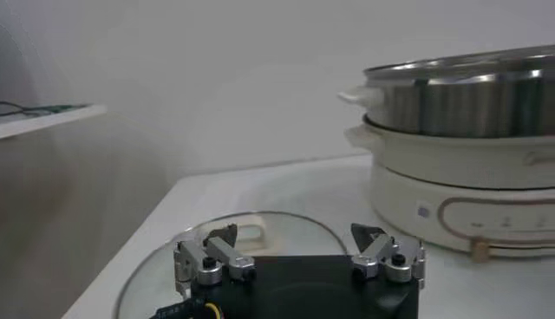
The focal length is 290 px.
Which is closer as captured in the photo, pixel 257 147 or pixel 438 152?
pixel 438 152

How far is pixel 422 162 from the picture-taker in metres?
0.34

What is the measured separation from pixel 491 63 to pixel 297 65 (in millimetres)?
453

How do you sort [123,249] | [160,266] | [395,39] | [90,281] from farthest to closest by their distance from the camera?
[90,281] > [395,39] > [123,249] > [160,266]

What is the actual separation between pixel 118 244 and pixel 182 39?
0.59 metres

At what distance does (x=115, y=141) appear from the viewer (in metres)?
0.72

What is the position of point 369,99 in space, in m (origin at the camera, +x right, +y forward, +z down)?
(0.117, 0.372, -0.082)

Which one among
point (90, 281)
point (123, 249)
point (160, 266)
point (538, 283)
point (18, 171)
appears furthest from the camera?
point (90, 281)

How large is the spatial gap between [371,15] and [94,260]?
986 millimetres

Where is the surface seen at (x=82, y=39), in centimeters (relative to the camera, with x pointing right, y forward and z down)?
(-45.0, 64.2, -28.0)

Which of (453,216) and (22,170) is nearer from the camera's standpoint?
(453,216)

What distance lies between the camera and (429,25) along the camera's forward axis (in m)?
0.64

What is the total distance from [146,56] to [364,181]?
563 millimetres

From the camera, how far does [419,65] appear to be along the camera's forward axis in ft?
1.61

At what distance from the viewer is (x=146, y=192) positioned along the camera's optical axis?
763mm

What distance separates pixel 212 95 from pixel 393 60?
436 mm

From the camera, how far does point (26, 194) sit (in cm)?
75.6

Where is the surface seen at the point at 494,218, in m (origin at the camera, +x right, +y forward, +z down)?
(0.232, 0.305, 0.061)

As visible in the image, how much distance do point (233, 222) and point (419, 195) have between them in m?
0.29

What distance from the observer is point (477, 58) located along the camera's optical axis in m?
0.47

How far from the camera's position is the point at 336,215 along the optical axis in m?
0.47

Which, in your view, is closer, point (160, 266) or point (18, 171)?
point (160, 266)

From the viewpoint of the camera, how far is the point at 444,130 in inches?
12.05
